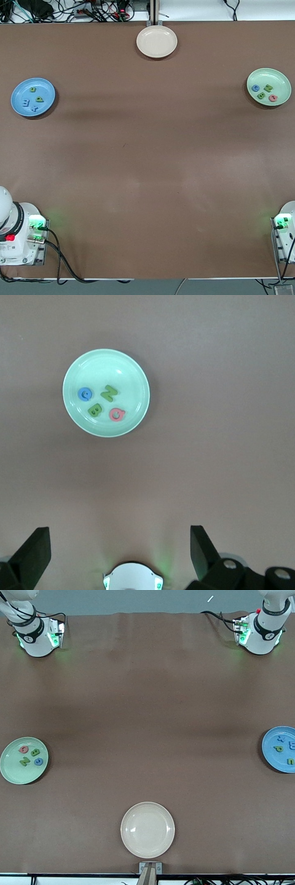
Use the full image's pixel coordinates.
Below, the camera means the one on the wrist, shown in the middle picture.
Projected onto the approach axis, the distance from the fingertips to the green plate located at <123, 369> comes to 16 in.
